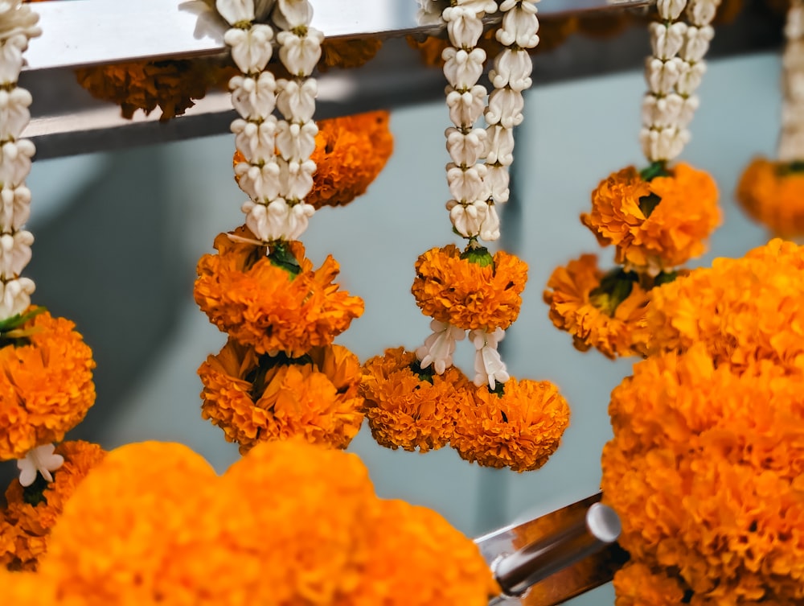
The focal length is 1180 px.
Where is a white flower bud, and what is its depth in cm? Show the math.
Location: (250, 47)
Endpoints: (244, 30), (258, 71)
Size in the image = √((258 - 244)² + (71 - 30)²) = 43 px
Actual size ≈ 1.5 cm
Depth = focal length · actual size / size in the image = 1180 · 1.5 / 43 = 41.2 cm
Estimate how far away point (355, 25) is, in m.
0.440
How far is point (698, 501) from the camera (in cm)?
38.5
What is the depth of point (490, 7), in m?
0.448
